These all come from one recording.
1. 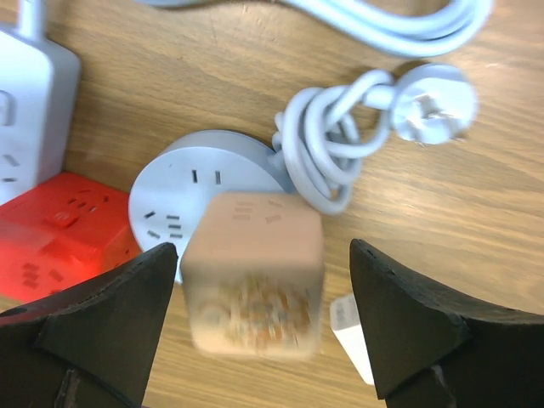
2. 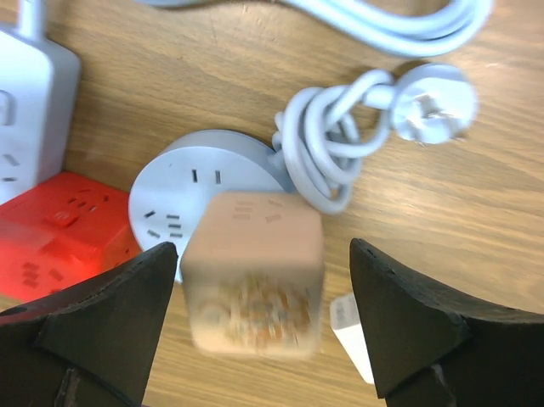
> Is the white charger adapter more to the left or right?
left
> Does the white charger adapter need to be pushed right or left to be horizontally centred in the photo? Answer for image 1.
right
